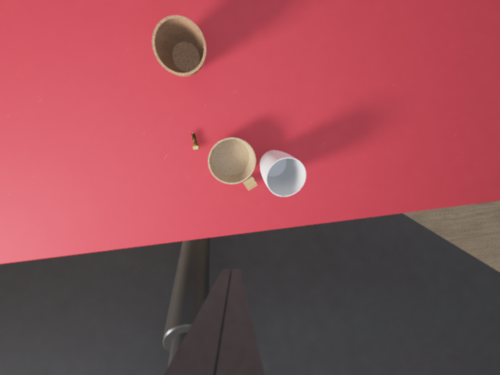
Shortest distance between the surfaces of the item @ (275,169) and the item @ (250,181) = 15 millimetres
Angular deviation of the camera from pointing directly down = 23°
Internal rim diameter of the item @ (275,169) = 53 millimetres
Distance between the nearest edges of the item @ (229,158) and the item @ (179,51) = 85 millimetres
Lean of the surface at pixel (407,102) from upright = 90°
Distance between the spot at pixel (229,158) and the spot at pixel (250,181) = 47 millimetres
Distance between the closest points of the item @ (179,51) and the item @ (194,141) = 73 millimetres
